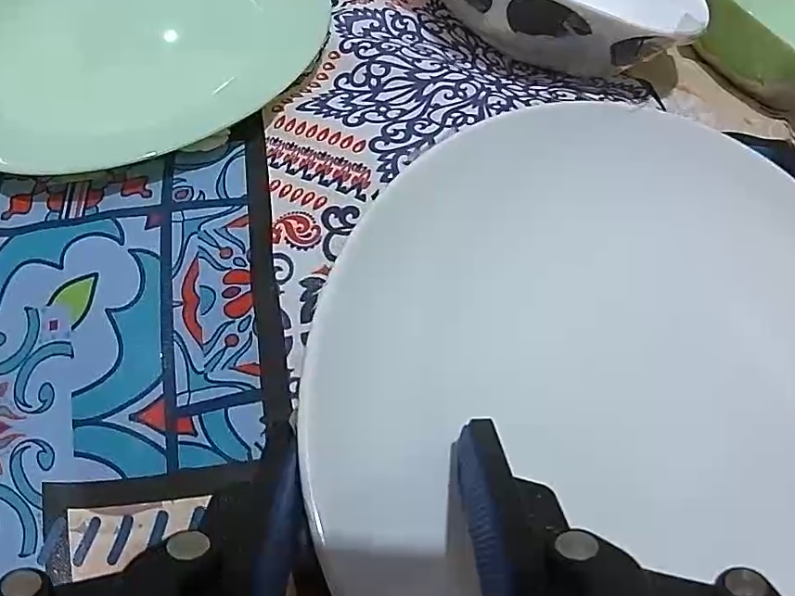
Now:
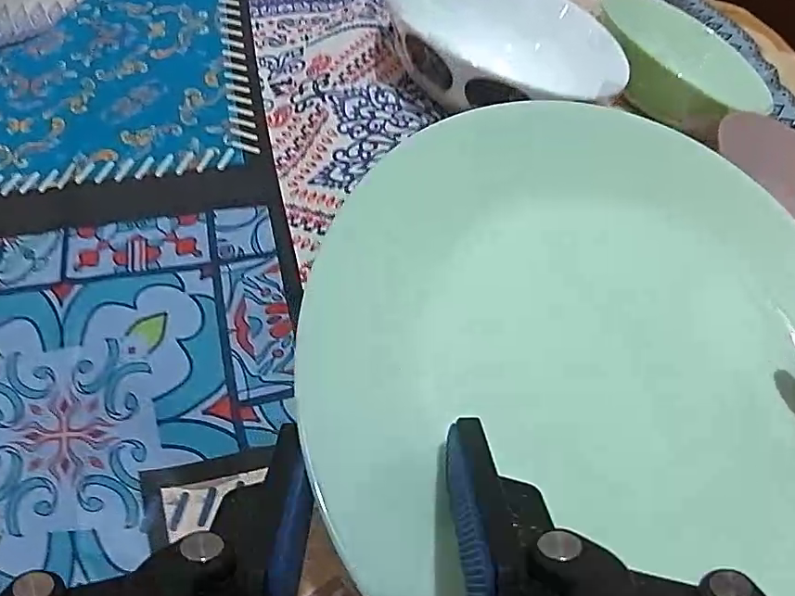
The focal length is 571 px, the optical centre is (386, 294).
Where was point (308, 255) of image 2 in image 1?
[287, 206]
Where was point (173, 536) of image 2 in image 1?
[78, 573]
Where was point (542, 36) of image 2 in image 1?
out of view
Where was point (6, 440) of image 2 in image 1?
out of view
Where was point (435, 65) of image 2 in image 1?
out of view
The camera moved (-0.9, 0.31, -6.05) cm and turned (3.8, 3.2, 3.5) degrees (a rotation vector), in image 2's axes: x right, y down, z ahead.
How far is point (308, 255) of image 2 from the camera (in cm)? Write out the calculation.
In image 1: (287, 206)
Lens distortion: small
Without the rotation = (287, 206) rotated by (-3.8, -3.2, -3.5) degrees = (251, 251)
Parallax in x = 251 − 308 = -57 px
Pixels from centre = 251 − 386 = -135 px
Depth = (focal length × move right − pixels from centre × move ahead) ÷ parallax = (571 × (-0.9) − (-135) × (-6.05)) ÷ (-57) = (-513.9 − 816.75) ÷ (-57) = -1330.65 ÷ (-57) = 23.3 cm
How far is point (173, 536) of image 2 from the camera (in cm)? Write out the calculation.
In image 1: (78, 573)
Lens distortion: too large to triangulate
Depth ≈ 16.9 cm
